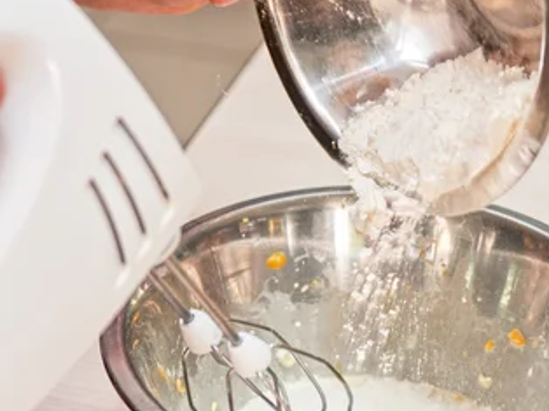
The camera sees the whisk attachment at x=256, y=375 at a depth of one thousand nineteen millimetres.
The width of the mixer vent slot at x=109, y=221 is three millimetres.
A ruler laid along the mixer vent slot at x=109, y=221 would read about thirty-five millimetres.
Relative to the camera, the mixer vent slot at x=109, y=221 sits at a depth of eight hundred seventy-nine millimetres.
Going straight from the mixer vent slot at x=109, y=221 to the whisk attachment at x=256, y=375 covers one hundred sixty-six millimetres.
